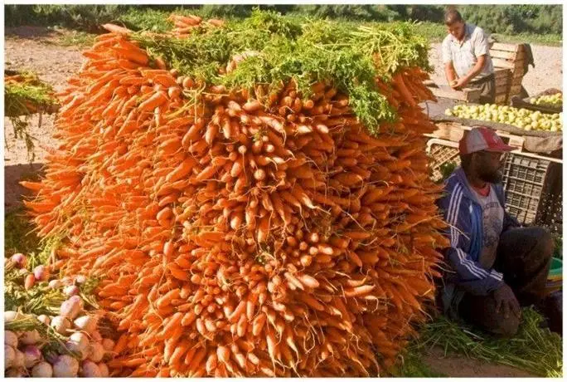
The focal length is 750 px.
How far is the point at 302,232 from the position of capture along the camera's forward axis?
3904mm

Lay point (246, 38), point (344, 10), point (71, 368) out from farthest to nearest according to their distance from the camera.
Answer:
point (344, 10) > point (246, 38) > point (71, 368)

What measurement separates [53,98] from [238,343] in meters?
3.28

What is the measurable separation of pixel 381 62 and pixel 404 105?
0.93ft

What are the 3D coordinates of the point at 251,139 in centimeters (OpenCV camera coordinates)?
(-16, -27, 384)

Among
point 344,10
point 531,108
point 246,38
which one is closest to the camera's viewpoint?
point 246,38

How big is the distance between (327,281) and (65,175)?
1800 mm

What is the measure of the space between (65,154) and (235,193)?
4.75ft

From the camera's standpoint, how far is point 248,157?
12.5ft

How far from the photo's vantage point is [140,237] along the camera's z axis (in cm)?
401

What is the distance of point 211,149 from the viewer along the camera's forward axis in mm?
3834

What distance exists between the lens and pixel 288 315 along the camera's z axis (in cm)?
383

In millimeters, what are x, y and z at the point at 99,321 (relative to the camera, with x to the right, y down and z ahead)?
(-1035, 733, 4203)

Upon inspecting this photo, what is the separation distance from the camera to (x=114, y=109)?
13.5 ft

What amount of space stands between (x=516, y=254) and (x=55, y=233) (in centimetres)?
312

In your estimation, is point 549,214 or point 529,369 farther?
point 549,214

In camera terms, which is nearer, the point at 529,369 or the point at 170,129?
the point at 170,129

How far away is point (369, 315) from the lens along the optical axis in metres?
4.21

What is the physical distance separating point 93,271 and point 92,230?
24 centimetres

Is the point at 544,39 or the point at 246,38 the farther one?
the point at 544,39

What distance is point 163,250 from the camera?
3.92 metres

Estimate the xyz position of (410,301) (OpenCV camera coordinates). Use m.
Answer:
(0.71, 0.62, 4.20)

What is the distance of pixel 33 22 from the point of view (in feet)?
52.7
